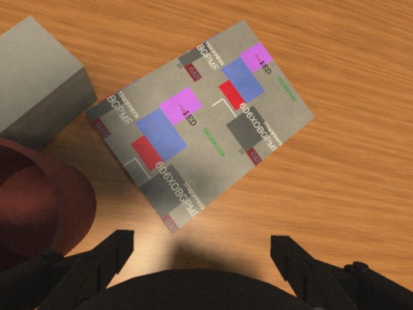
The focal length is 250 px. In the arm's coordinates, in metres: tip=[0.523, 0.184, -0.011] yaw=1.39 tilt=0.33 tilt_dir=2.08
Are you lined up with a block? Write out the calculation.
Block: pixel (18, 88)
Spot straight below the gripper: (176, 223)
Offset right in the image ≈ -0.103 m
Offset up in the image ≈ 0.079 m
Image right, in the arm's axes = (cos(yaw), sin(yaw)) = (cos(1.39), sin(1.39)) = (0.180, 0.984)
Image up, in the arm's axes = (-sin(yaw), cos(yaw)) = (-0.984, 0.180)
Move = offset right * image right + offset up * image up = -0.103 * (0.180, 0.984) + 0.079 * (-0.984, 0.180) = (-0.096, -0.087) m
Target = tip + move = (0.523, 0.184) + (-0.096, -0.087) = (0.427, 0.097) m
Length of the move = sqrt((-0.096)^2 + (-0.087)^2) = 0.130 m
Lined up (within 0.02 m)? 0.130 >= 0.02, so no
